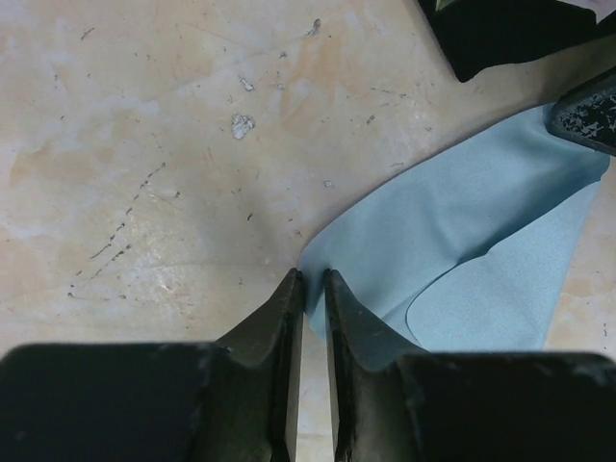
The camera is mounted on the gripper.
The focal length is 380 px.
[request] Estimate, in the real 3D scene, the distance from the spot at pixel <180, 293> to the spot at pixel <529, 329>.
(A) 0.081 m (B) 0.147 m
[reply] B
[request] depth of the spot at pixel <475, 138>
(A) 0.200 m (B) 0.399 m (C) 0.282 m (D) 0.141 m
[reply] D
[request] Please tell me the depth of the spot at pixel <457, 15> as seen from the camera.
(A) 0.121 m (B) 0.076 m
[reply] A
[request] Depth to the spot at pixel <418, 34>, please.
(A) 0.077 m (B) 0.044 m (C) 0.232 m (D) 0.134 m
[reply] D
